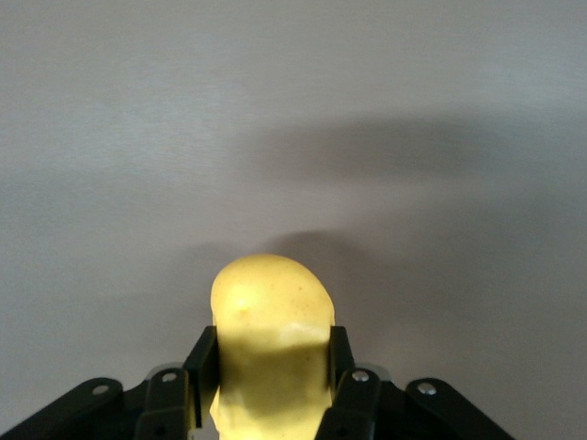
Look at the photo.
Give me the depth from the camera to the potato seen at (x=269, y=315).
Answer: 13.8 centimetres
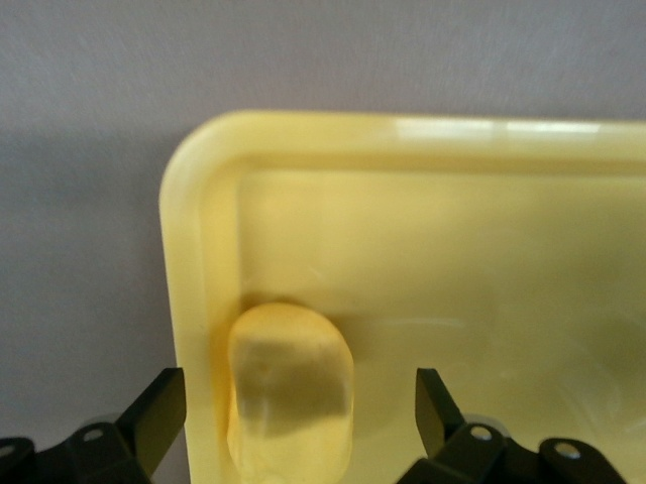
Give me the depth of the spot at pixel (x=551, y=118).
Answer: 17.4 centimetres
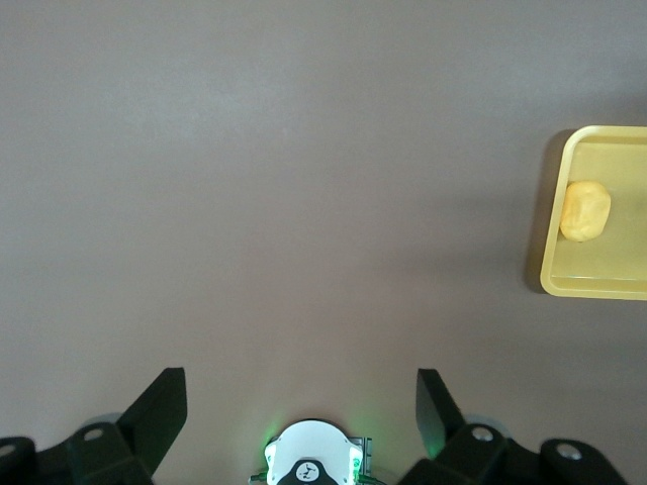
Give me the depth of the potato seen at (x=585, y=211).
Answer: 56.5 centimetres
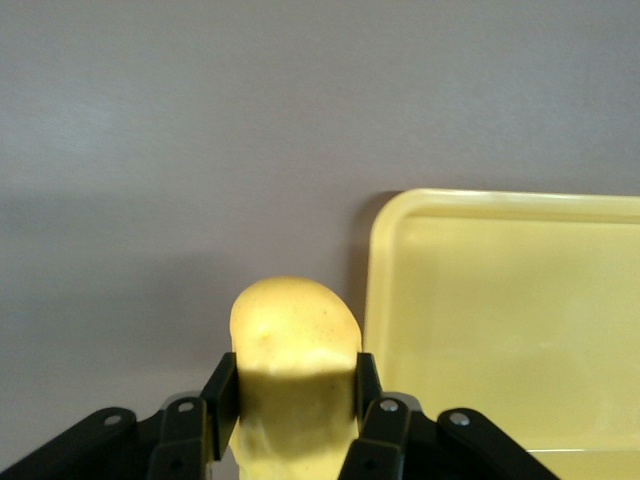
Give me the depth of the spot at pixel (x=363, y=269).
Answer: 31.0 centimetres
